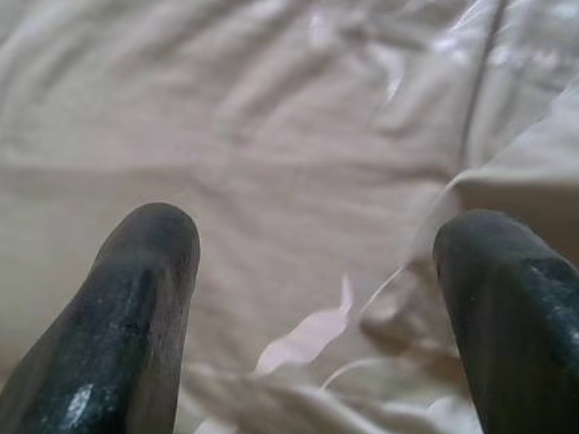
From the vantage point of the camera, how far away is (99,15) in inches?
12.20

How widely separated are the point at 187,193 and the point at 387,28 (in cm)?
15.3

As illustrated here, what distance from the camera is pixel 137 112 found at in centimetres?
29.9

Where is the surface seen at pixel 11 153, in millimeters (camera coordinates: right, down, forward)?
(-151, -34, 290)

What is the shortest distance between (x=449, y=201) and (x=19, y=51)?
0.824 feet

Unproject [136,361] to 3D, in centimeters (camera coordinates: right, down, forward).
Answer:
(-1.7, 1.6, 6.0)

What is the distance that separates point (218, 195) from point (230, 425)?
0.12m

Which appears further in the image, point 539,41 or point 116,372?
point 539,41

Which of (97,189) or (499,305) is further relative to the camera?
(97,189)

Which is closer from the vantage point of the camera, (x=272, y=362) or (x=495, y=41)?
(x=272, y=362)

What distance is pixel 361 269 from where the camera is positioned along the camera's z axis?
0.938ft

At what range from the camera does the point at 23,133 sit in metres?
0.29

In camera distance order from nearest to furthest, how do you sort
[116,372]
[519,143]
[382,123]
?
[116,372] < [519,143] < [382,123]

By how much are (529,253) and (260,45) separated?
263mm

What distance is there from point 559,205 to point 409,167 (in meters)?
0.09

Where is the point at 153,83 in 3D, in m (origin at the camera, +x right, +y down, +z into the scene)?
(-0.076, -0.076, 0.303)

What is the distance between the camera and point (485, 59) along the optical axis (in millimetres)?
317

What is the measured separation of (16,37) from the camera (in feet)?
1.00

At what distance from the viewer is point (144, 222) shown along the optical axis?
9.0cm

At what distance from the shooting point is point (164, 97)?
0.30 metres

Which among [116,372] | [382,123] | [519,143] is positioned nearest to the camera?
[116,372]

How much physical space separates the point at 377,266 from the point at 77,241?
0.16 m

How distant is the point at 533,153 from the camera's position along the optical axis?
250 millimetres
